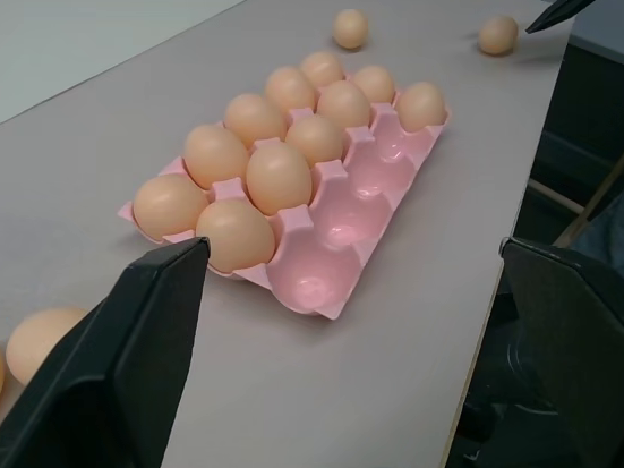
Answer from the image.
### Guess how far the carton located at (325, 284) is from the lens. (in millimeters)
Close to 249 millimeters.

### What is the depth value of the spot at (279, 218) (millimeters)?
Around 248 millimeters.

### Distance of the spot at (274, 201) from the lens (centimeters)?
25 centimeters from the camera.

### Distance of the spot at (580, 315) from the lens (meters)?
I'd estimate 0.07 meters.

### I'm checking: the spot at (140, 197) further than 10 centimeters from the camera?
Yes

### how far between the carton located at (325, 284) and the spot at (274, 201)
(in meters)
approx 0.06 meters

